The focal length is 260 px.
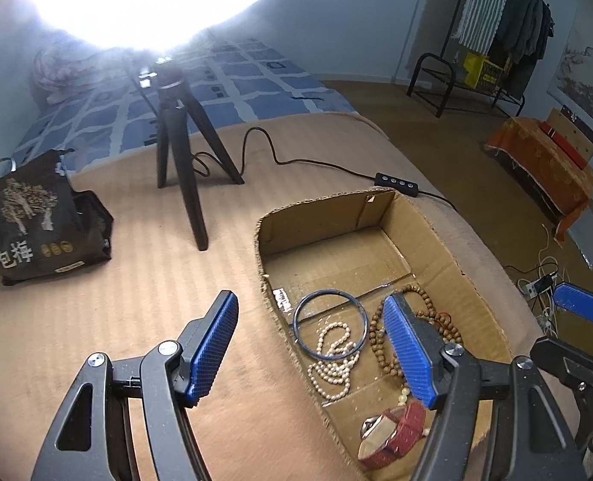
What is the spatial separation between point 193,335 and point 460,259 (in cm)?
34.1

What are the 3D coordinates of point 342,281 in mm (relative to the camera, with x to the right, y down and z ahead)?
(47, 42, 266)

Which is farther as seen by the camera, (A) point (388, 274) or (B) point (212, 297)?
(A) point (388, 274)

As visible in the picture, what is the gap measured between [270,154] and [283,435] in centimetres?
37.2

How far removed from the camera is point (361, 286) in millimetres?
265

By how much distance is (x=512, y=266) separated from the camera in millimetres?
727

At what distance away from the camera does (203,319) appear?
0.311 ft

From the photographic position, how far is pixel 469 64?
1.287 meters

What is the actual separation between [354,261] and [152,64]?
0.287 metres

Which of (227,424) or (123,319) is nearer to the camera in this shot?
(227,424)

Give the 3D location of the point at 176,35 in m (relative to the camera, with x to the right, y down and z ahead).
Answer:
(-0.101, -0.166, 0.150)

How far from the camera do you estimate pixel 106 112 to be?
48.8cm

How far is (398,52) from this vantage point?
4.872 ft

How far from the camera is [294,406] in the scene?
19.4cm

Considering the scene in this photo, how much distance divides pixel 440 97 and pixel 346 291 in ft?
7.002

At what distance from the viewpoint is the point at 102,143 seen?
0.404 meters

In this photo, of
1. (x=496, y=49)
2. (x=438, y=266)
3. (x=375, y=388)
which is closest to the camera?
(x=375, y=388)

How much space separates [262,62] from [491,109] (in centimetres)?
247.2

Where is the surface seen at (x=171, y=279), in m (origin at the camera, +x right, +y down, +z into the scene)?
(-0.133, 0.042, 0.256)

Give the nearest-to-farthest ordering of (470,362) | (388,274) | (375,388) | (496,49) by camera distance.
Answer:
(470,362) → (375,388) → (388,274) → (496,49)

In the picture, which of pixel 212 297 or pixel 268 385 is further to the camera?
pixel 212 297

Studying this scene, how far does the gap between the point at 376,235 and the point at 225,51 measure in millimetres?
1019

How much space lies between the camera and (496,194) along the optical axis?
3.239ft
